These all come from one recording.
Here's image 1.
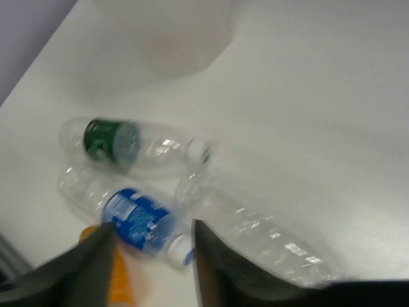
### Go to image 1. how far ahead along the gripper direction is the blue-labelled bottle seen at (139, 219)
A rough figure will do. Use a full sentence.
The fingertips would draw level with the blue-labelled bottle seen at (139, 219) after a forward move of 12 centimeters.

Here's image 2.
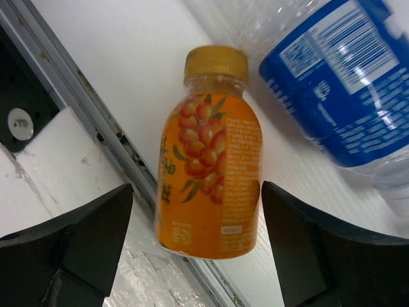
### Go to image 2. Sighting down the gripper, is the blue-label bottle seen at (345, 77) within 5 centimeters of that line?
Nope

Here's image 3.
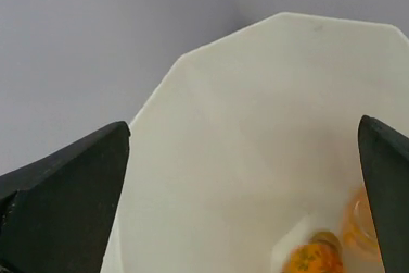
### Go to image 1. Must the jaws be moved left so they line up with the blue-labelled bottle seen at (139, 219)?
Yep

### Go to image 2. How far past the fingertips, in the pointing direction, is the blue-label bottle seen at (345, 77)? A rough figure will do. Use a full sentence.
Ignoring sideways offset, the blue-label bottle seen at (345, 77) is ahead of the fingertips along the gripper's axis by 1 centimeter.

